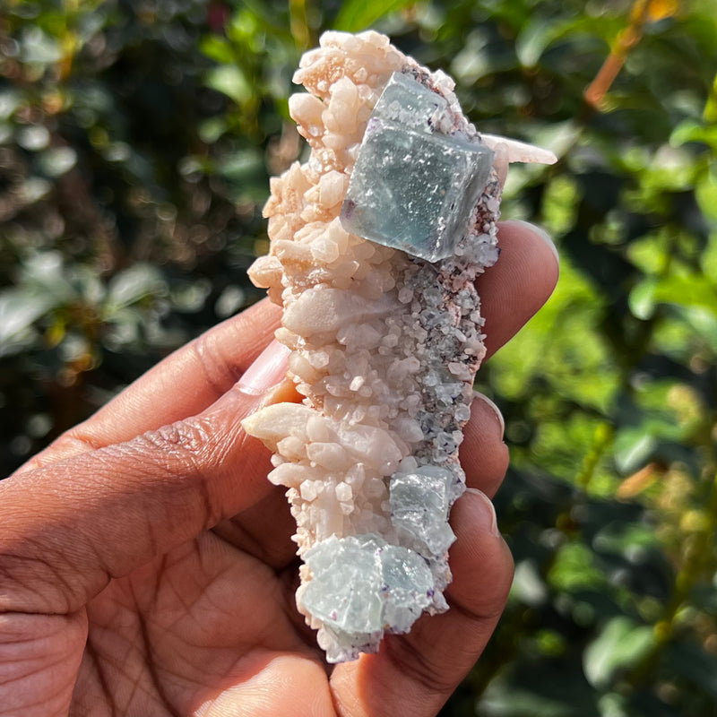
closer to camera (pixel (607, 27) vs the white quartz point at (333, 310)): The white quartz point at (333, 310).
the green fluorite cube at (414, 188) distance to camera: 18.2 cm.
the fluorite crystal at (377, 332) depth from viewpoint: 18.9 cm.
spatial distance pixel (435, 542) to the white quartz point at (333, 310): 4.0 cm.
